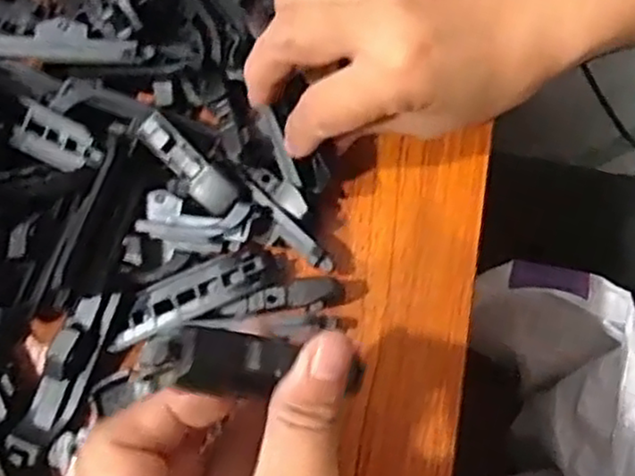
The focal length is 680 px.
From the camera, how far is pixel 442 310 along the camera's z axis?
28.9 cm

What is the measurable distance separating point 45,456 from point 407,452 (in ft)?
0.440

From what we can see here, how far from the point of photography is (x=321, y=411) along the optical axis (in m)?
0.203

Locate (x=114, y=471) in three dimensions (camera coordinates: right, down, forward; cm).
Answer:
(-4.7, 5.7, 19.3)

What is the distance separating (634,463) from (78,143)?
1.049 feet

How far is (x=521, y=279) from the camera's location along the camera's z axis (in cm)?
42.6

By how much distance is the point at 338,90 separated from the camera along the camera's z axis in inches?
9.62

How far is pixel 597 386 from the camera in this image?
1.380 feet

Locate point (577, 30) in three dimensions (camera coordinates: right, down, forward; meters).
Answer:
(0.105, -0.083, 0.250)

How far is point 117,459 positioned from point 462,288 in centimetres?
15.2

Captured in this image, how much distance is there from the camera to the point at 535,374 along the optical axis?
1.577ft

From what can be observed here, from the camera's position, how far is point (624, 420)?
0.378 meters

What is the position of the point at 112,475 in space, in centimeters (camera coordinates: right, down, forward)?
(-4.8, 5.8, 19.3)

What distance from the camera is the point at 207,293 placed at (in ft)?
0.952

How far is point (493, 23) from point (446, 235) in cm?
9.7

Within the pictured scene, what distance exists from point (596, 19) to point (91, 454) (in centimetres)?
22.5

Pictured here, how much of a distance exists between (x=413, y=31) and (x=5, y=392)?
206mm

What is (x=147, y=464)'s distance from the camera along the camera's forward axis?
197mm
